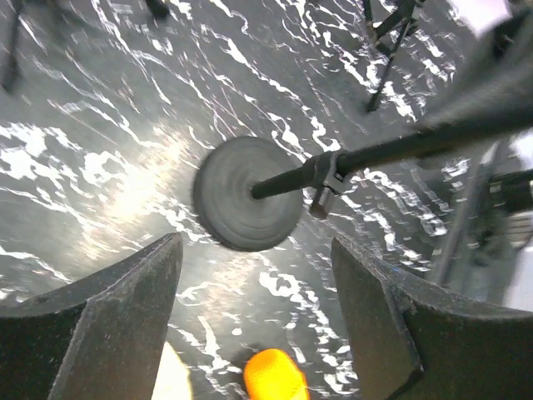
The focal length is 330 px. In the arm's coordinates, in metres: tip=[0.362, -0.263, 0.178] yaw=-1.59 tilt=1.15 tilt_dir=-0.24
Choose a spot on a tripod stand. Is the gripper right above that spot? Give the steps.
Tripod stand: pixel (404, 17)
Spot straight below the gripper: (174, 257)
Gap right in the image: about 0.245 m
Gap up in the image: about 0.298 m
Image right, in the arm's axes = (cos(yaw), sin(yaw)) = (cos(-1.59), sin(-1.59)) = (-0.019, -1.000)
Image up, in the arm's axes = (-sin(yaw), cos(yaw)) = (1.000, -0.019)
Move = gap right * image right + gap up * image up = 0.245 * (-0.019, -1.000) + 0.298 * (1.000, -0.019) = (0.293, -0.251) m
Target = tip + move = (0.362, -0.263) + (0.293, -0.251) = (0.655, -0.514) m
Length of the move = sqrt(0.293^2 + (-0.251)^2) = 0.386 m
Lined up (within 0.02 m)? 0.386 >= 0.02, so no
